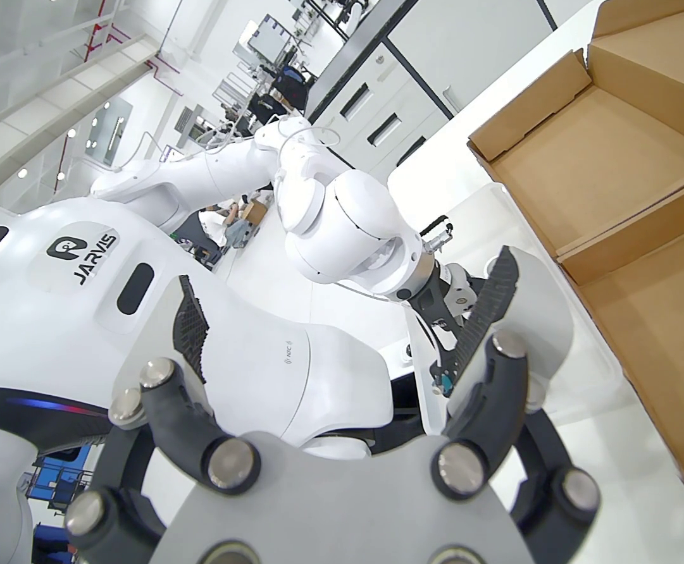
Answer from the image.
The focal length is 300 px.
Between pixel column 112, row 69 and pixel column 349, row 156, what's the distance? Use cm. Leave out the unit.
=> 599.4
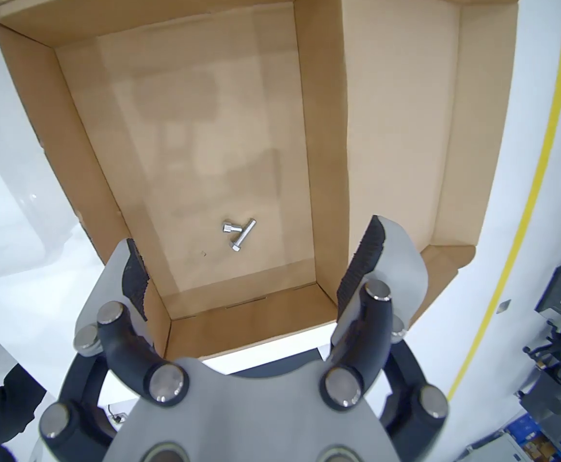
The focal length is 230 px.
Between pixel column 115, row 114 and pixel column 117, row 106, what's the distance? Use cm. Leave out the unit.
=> 0.7
